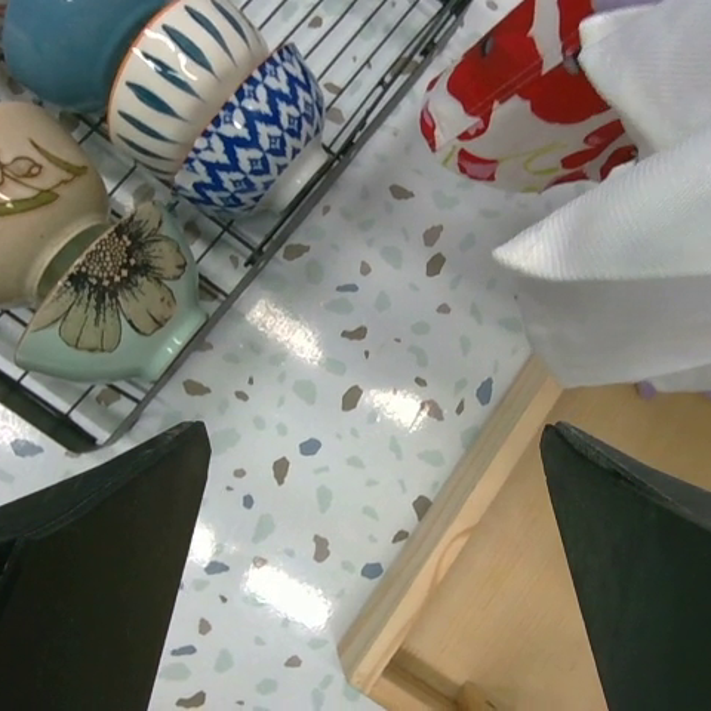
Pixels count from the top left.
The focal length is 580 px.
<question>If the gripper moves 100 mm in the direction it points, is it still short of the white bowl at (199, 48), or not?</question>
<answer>yes</answer>
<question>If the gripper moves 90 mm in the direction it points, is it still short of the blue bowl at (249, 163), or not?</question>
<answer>yes</answer>
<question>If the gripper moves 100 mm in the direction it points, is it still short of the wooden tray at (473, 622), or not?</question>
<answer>no</answer>
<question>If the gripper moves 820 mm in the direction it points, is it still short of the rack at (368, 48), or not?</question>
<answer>no</answer>
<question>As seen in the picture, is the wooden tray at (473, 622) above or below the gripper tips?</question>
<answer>below</answer>
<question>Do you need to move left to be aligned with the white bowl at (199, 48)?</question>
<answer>yes</answer>
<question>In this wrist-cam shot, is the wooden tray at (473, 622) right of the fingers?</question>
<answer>yes</answer>
